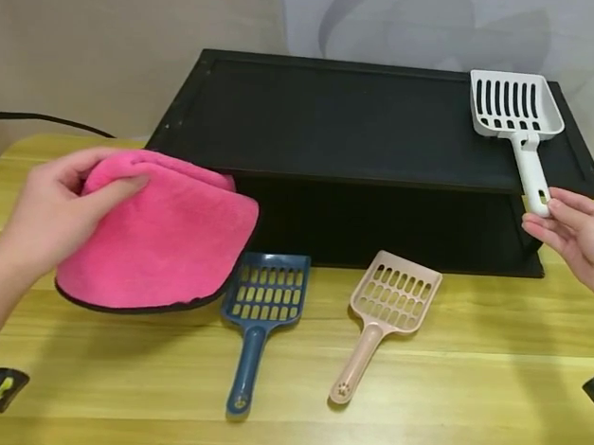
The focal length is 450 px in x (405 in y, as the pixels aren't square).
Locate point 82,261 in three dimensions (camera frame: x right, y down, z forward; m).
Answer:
(-0.165, 0.032, 0.413)

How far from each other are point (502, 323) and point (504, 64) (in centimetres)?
36.0

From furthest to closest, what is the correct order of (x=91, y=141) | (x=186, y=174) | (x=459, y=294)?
(x=91, y=141)
(x=459, y=294)
(x=186, y=174)

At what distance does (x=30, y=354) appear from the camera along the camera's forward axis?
530 mm

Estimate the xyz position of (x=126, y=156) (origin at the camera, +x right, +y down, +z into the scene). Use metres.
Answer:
(-0.125, -0.056, 0.375)

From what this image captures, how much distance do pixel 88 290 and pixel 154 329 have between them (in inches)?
5.35

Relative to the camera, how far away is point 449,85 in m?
0.564

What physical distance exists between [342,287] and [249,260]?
11.8 cm

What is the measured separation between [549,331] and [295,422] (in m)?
0.305

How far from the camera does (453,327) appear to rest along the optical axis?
1.698 feet

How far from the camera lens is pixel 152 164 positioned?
1.251 ft

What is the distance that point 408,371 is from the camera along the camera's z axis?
1.622 ft

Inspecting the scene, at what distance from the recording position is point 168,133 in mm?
477

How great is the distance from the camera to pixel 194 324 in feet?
1.778

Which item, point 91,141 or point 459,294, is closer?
point 459,294

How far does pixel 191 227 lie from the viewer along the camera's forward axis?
440 mm

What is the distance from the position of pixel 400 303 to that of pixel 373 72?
0.334m

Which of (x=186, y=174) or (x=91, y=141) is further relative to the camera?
(x=91, y=141)

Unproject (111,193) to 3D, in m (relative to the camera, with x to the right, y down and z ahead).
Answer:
(-0.133, -0.026, 0.374)

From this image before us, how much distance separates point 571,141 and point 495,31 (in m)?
0.176

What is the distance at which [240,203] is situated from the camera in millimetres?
453

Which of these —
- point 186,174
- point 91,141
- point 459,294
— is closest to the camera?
point 186,174
